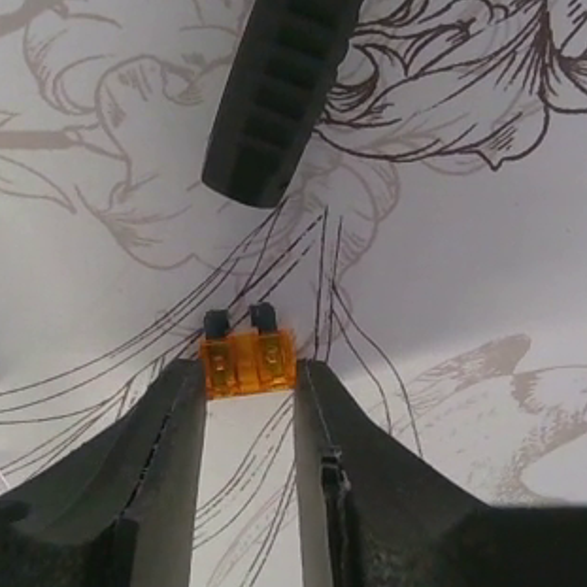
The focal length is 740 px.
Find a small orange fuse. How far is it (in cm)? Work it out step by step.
Pixel: (248, 363)
Endpoints: (200, 356), (294, 344)
Size in the image = √((294 − 200)² + (356 − 344)²) = 95 px
Real size ≈ 1.8 cm
Distance = focal length × real size ÷ size in the image = 740 × 1.8 ÷ 95 = 14.0 cm
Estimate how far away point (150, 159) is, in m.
0.134
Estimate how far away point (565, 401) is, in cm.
15.6
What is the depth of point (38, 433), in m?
0.155
